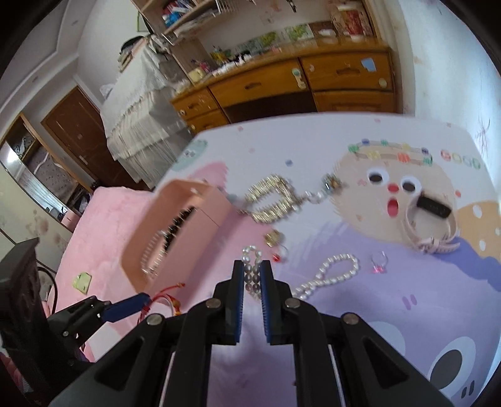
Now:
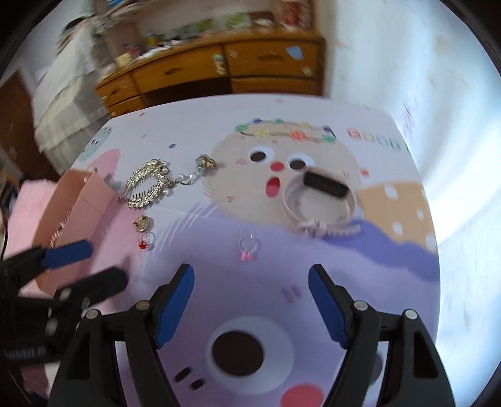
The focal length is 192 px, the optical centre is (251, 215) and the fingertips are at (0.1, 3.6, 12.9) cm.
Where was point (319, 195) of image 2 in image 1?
[428, 216]
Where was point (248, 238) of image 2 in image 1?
[379, 254]
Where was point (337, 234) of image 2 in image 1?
[444, 250]
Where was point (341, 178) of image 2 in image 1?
[445, 201]
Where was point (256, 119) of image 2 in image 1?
[365, 140]
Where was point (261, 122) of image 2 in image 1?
[369, 143]
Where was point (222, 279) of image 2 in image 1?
[358, 289]
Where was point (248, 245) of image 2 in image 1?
[380, 260]
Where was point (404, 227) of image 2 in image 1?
[487, 243]
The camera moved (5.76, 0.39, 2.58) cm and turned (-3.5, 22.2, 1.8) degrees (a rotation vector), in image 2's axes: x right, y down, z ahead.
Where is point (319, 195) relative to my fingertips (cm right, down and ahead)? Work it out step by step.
Same point in image 1: (428, 216)
Lens distortion: too large to triangulate
Depth ≈ 17.3 cm
Right of the camera ≈ 6.5 cm
Down from the camera ≈ -1.9 cm
Offset = (right, down, depth) - fingertips = (6.5, -1.9, 17.3) - (0.1, 3.6, 12.9) = (6.4, -5.5, 4.4) cm
Between the fingers? no
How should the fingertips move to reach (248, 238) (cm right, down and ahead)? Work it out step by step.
Same point in image 1: (379, 254)
Lens distortion: too large to triangulate
Depth ≈ 16.1 cm
Right of the camera = (x - centre x) × depth / focal length = (248 - 251) × 16.1 / 192 = -0.3 cm
Down from the camera = (y - centre y) × depth / focal length = (238 - 215) × 16.1 / 192 = 1.9 cm
Offset = (right, down, depth) - fingertips = (-0.3, 1.9, 16.1) - (0.1, 3.6, 12.9) = (-0.4, -1.7, 3.2) cm
Between the fingers? no
